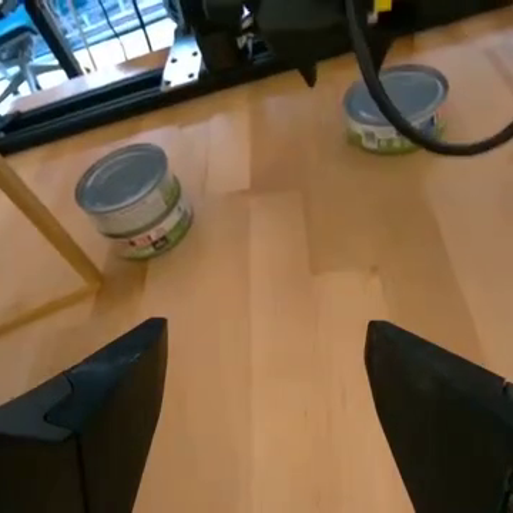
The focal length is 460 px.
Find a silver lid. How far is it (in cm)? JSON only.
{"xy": [126, 175], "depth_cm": 38.8}
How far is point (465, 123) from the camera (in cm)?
38.3
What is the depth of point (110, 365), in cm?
7.8
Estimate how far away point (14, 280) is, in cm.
45.5
